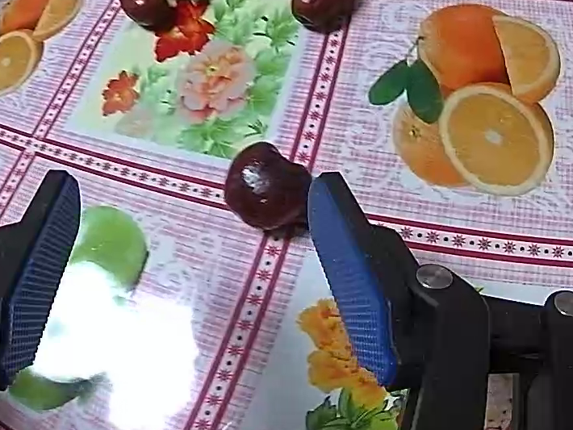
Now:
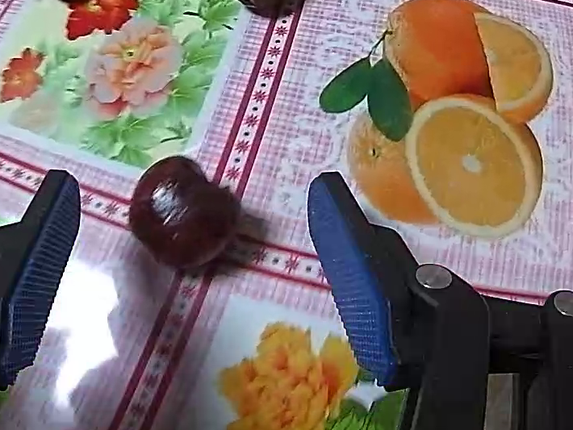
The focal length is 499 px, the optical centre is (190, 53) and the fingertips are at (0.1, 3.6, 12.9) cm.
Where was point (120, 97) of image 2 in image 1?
[207, 104]
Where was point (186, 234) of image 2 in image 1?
[272, 201]
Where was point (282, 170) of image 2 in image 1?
[342, 152]
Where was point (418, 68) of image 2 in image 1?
[446, 65]
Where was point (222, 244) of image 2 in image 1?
[297, 210]
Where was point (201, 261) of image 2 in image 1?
[282, 224]
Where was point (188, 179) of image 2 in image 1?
[271, 159]
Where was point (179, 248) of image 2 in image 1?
[267, 212]
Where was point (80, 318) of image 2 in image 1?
[184, 279]
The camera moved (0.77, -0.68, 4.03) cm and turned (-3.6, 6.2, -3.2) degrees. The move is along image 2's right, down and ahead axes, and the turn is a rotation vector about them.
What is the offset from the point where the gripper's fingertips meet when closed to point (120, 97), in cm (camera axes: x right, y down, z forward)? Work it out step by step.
Same point in image 1: (207, 104)
Lens distortion: small
With the camera's turn undone = (207, 104) rotated by (3.6, -6.2, 3.2) degrees = (151, 72)
Shift in x = 151 - 120 = 31 px
Pixels from centre = 151 - 190 = -39 px
Depth = (focal length × move right - pixels from centre × move ahead) / shift = (499 × 0.77 - (-39) × 4.03) / 31 = (384.23 - (-157.17)) / 31 = 541.4 / 31 = 17.5 cm
Right of the camera = (x - centre x) × depth / focal length = (120 - 190) × 17.5 / 499 = -2.5 cm
Down from the camera = (y - centre y) × depth / focal length = (97 - 53) × 17.5 / 499 = 1.5 cm
Offset = (right, down, depth) - fingertips = (-2.5, 1.5, 17.5) - (0.1, 3.6, 12.9) = (-2.6, -2.1, 4.6) cm
Between the fingers? no
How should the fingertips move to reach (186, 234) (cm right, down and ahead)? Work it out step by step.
Same point in image 1: (272, 201)
Lens distortion: small
With the camera's turn undone = (272, 201) rotated by (3.6, -6.2, 3.2) degrees = (209, 169)
Shift in y = 169 - 234 = -65 px
Pixels from centre = 169 - 53 = 116 px
Depth = (focal length × move down - pixels from centre × move ahead) / shift = (499 × (-0.68) - 116 × 4.03) / (-65) = (-339.32 - 467.48) / (-65) = -806.8 / (-65) = 12.4 cm
Right of the camera ≈ -0.1 cm
Down from the camera ≈ 4.7 cm
Offset = (right, down, depth) - fingertips = (-0.1, 4.7, 12.4) - (0.1, 3.6, 12.9) = (-0.2, 1.1, -0.5) cm
Between the fingers? yes
